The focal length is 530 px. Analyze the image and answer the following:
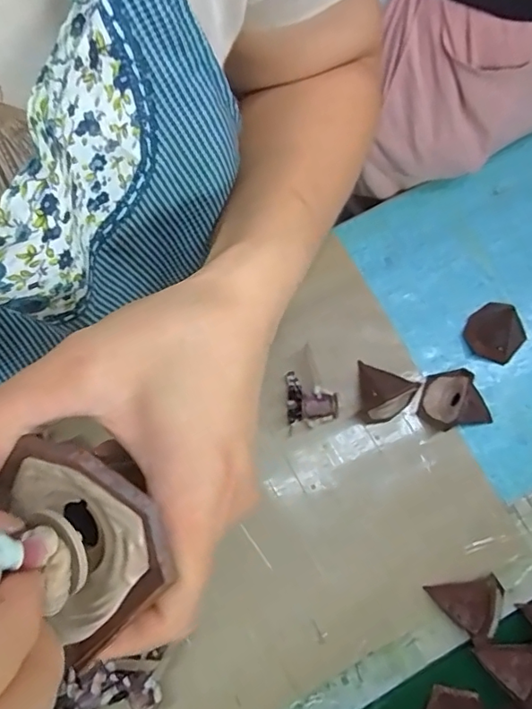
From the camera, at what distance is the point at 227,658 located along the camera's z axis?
1.673 ft

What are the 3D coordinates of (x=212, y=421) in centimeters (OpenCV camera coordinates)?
(-1.7, 2.1, 16.7)

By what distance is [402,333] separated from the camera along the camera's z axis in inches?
23.66

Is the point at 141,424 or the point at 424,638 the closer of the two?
the point at 141,424

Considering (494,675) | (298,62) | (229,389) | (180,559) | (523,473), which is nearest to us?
(180,559)

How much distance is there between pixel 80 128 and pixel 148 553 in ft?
0.459

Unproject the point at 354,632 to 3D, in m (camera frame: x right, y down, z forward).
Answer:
(0.086, 0.271, 0.513)

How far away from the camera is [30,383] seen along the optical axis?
163 millimetres

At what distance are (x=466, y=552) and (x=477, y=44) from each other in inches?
18.51

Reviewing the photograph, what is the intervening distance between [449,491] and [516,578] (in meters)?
0.106

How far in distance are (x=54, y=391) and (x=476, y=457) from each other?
0.508 meters

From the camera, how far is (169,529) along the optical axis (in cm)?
15.4

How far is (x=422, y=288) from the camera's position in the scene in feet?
1.997

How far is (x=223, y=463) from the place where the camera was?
0.163m

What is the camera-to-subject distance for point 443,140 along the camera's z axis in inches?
20.86

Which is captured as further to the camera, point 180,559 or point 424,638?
point 424,638

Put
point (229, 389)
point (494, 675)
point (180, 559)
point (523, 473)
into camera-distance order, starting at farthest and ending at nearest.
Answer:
point (523, 473) > point (494, 675) > point (229, 389) > point (180, 559)

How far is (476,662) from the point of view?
0.514m

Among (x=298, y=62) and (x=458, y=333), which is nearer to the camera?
(x=298, y=62)

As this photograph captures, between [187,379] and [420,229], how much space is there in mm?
528

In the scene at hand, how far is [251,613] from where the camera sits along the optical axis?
519 millimetres

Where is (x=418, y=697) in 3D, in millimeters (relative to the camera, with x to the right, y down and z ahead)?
(147, 331, 508)

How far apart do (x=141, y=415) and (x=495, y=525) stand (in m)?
0.489
